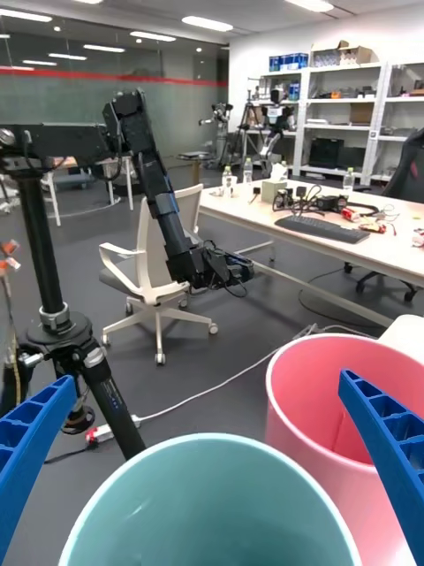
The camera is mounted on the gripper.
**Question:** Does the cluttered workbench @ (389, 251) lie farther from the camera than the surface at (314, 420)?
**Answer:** yep

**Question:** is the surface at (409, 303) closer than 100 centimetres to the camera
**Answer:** nope

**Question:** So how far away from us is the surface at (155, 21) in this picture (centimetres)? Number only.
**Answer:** 640.1

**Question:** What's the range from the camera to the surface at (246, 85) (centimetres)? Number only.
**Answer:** 747.4

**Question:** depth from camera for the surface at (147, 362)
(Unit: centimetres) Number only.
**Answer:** 206.9

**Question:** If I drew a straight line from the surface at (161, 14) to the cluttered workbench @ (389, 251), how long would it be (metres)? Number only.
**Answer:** 6.671

